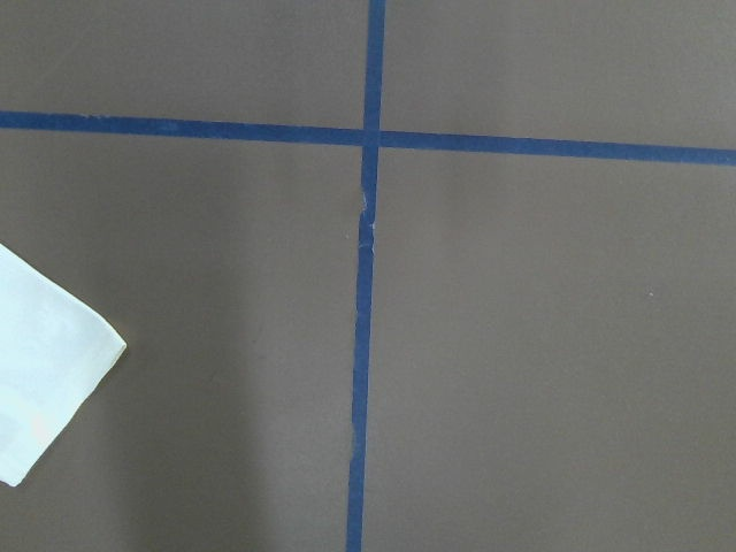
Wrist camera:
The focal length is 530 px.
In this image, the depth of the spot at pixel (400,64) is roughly 32.2 centimeters.
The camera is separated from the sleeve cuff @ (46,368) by 32.0 centimeters.
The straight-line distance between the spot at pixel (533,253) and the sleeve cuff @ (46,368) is 30.8 centimeters.
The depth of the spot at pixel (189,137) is 31.6 centimeters.
